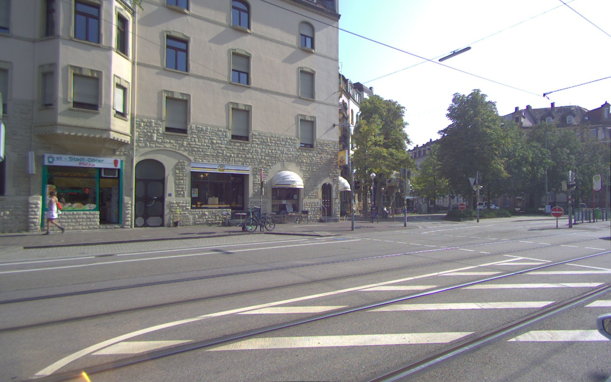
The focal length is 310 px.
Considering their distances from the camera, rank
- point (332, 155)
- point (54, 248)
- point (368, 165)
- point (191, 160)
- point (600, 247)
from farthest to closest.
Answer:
point (368, 165) → point (332, 155) → point (191, 160) → point (54, 248) → point (600, 247)

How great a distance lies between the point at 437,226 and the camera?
62.7ft

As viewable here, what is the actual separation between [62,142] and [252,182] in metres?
9.85

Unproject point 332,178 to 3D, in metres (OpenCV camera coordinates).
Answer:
(1.83, -1.10, 23.63)

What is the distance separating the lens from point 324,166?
23318 mm

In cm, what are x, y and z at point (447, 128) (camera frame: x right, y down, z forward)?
(1579, -707, 3550)

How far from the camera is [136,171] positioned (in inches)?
665

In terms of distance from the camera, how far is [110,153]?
1600 centimetres

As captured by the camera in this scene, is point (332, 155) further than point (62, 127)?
Yes

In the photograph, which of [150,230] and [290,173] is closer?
[150,230]

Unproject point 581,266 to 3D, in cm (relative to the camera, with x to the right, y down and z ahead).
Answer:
(598, 154, 686)

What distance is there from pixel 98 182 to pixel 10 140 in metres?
5.08

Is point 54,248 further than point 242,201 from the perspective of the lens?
No

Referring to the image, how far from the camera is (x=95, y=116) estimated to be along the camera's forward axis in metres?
14.8

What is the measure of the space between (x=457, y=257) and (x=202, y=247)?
827 centimetres

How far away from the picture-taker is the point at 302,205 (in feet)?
72.8

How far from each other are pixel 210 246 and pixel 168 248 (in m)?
1.43

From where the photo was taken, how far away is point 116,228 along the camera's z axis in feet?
49.9

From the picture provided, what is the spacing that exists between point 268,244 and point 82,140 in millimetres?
10751

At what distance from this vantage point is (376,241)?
1175 centimetres

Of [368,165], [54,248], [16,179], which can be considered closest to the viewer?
[54,248]

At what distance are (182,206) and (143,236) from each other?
485 centimetres

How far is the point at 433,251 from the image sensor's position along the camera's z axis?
29.6ft
